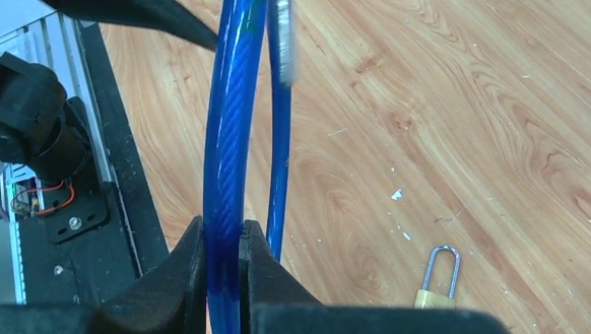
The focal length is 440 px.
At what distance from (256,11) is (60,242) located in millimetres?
425

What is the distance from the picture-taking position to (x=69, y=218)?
0.453m

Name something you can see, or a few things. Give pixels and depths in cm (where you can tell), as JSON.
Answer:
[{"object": "blue cable", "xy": [232, 114]}, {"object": "small brass padlock", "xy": [433, 281], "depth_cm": 38.6}]

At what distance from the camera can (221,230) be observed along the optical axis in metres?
0.120

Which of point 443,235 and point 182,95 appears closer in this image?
point 443,235

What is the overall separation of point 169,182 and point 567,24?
0.466 m

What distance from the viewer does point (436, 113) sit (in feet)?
1.549

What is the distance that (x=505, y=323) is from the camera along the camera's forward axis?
0.364 metres

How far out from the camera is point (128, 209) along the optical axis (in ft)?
1.527

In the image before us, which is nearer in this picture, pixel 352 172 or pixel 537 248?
pixel 537 248

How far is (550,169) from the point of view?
16.75 inches

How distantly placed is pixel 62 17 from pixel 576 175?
70.3cm

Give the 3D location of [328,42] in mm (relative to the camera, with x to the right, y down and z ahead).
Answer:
(39, -152, 543)

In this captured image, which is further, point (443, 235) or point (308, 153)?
point (308, 153)

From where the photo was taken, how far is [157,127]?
0.513 metres

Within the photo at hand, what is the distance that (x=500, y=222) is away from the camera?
1.328 ft

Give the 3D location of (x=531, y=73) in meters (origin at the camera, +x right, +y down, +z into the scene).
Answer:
(0.243, -0.097, 0.482)

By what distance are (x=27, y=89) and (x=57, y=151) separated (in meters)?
0.080
